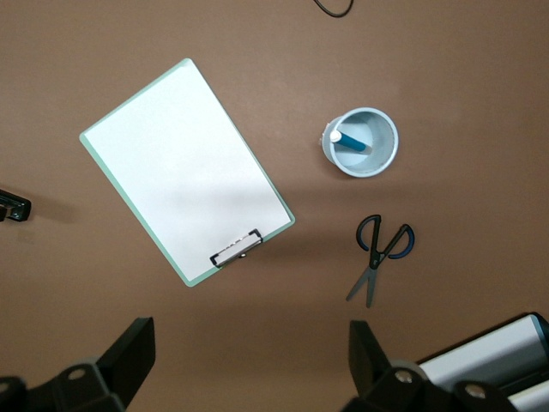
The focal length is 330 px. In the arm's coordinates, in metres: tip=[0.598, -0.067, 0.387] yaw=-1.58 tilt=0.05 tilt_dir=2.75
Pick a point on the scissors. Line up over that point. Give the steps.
Scissors: pixel (376, 257)
Spot straight below the gripper: (271, 206)
Offset right in the picture ≈ 0.174 m
Offset up in the picture ≈ -0.087 m
Picture right, in the arm's axes = (cos(yaw), sin(yaw)) = (cos(-1.58), sin(-1.58)) = (-0.009, -1.000)
Picture up, in the arm's axes = (-sin(yaw), cos(yaw)) = (1.000, -0.009)
Move = offset right × picture right + offset up × picture up = 0.174 × (-0.009, -1.000) + (-0.087) × (1.000, -0.009) = (-0.089, -0.173) m
New position = tip + move = (0.598, -0.067) + (-0.089, -0.173) = (0.509, -0.240) m
Distance to move = √((-0.089)² + (-0.173)²) = 0.195 m
Lined up before moving (within 0.02 m)? 0.195 ≥ 0.02, so no
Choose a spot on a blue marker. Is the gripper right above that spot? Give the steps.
Blue marker: pixel (338, 137)
Spot straight below the gripper: (271, 206)
Offset right in the picture ≈ 0.087 m
Offset up in the picture ≈ 0.104 m
Picture right, in the arm's axes = (cos(yaw), sin(yaw)) = (cos(-1.58), sin(-1.58)) = (-0.009, -1.000)
Picture up, in the arm's axes = (-sin(yaw), cos(yaw)) = (1.000, -0.009)
Move = offset right × picture right + offset up × picture up = 0.087 × (-0.009, -1.000) + 0.104 × (1.000, -0.009) = (0.103, -0.088) m
New position = tip + move = (0.598, -0.067) + (0.103, -0.088) = (0.701, -0.155) m
Distance to move = √(0.103² + (-0.088)²) = 0.135 m
Lined up (within 0.02 m)? 0.135 ≥ 0.02, so no
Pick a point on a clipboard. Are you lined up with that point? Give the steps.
Clipboard: pixel (170, 149)
Spot straight below the gripper: (271, 206)
Offset right in the picture ≈ -0.162 m
Offset up in the picture ≈ 0.095 m
Picture right, in the arm's axes = (cos(yaw), sin(yaw)) = (cos(-1.58), sin(-1.58)) = (-0.009, -1.000)
Picture up, in the arm's axes = (-sin(yaw), cos(yaw)) = (1.000, -0.009)
Move = offset right × picture right + offset up × picture up = -0.162 × (-0.009, -1.000) + 0.095 × (1.000, -0.009) = (0.096, 0.161) m
New position = tip + move = (0.598, -0.067) + (0.096, 0.161) = (0.694, 0.094) m
Distance to move = √(0.096² + 0.161²) = 0.187 m
Lined up (within 0.02 m)? 0.187 ≥ 0.02, so no
